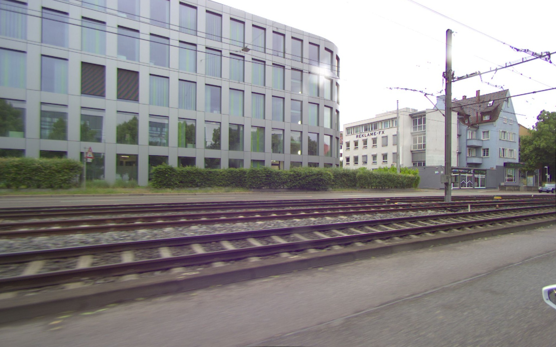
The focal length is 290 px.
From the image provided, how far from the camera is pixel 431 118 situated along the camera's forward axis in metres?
48.0

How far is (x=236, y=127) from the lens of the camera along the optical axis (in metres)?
34.0

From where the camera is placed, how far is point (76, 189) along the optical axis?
56.4 ft

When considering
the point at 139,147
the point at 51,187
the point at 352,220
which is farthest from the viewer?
the point at 139,147

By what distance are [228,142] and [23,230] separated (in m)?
28.7

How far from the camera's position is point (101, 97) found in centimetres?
2361

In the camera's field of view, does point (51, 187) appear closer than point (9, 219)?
No

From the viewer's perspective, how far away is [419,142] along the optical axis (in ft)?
161

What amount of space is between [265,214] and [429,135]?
151 ft

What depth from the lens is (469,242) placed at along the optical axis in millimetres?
6505

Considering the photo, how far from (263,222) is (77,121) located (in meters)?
22.0

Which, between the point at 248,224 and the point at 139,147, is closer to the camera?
the point at 248,224

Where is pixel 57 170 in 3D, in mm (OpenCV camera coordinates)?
(-13836, -314, 17734)

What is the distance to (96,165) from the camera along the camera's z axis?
2368 cm

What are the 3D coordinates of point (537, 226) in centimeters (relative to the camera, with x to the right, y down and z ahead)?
(814, 155, 903)

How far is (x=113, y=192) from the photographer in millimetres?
17740

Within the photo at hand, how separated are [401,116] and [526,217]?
4216cm

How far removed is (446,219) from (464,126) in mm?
50938

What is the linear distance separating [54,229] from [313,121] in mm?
30998

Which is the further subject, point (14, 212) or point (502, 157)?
point (502, 157)

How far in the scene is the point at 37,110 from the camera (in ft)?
70.7

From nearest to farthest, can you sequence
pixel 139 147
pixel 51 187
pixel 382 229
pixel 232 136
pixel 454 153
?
pixel 382 229, pixel 51 187, pixel 139 147, pixel 232 136, pixel 454 153

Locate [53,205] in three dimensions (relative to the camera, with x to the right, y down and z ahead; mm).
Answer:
(-8807, 1098, 11055)
